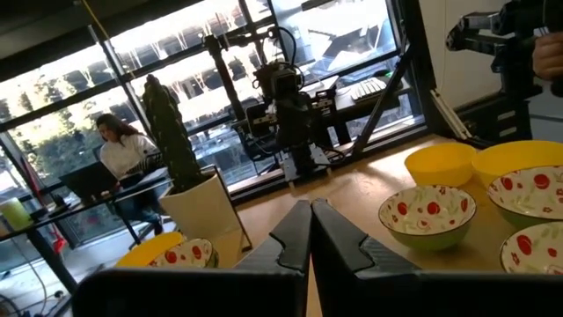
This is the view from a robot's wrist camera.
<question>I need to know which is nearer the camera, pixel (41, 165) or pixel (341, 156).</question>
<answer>Pixel (341, 156)</answer>
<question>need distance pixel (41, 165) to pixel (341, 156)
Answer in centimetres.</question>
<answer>Roughly 388 centimeters</answer>
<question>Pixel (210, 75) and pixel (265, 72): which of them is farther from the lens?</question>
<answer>Pixel (210, 75)</answer>
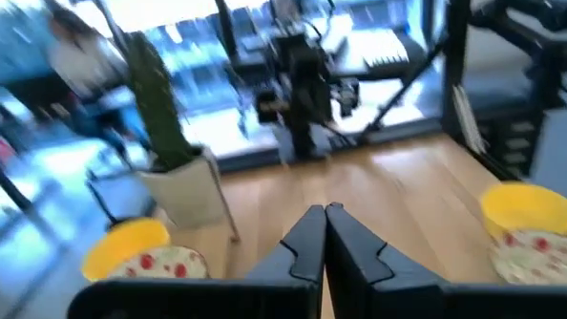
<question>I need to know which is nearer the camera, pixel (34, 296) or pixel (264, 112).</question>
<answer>Pixel (264, 112)</answer>
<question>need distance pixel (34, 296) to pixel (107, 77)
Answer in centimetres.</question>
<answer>Roughly 138 centimeters</answer>
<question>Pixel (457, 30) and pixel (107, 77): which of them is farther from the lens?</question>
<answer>Pixel (107, 77)</answer>
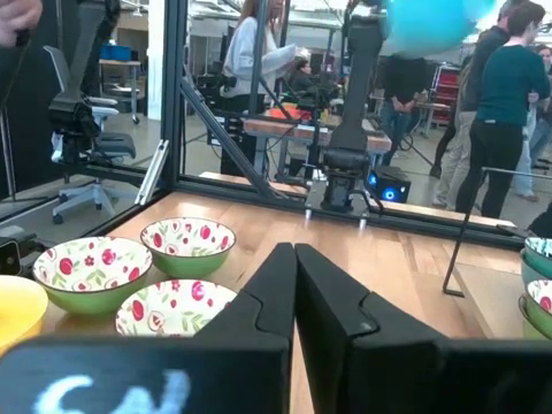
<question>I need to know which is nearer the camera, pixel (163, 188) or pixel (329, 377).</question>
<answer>Pixel (329, 377)</answer>
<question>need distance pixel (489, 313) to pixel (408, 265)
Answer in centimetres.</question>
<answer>Roughly 18 centimeters</answer>
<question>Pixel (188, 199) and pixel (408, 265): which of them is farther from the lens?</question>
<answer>Pixel (188, 199)</answer>
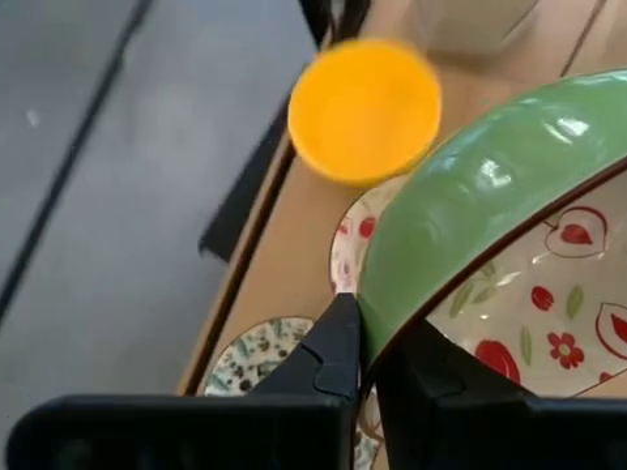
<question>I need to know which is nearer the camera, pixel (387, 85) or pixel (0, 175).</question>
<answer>Pixel (387, 85)</answer>
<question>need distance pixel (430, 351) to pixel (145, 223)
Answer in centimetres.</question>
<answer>Roughly 157 centimeters</answer>
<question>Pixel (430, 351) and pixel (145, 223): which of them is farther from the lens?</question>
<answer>Pixel (145, 223)</answer>
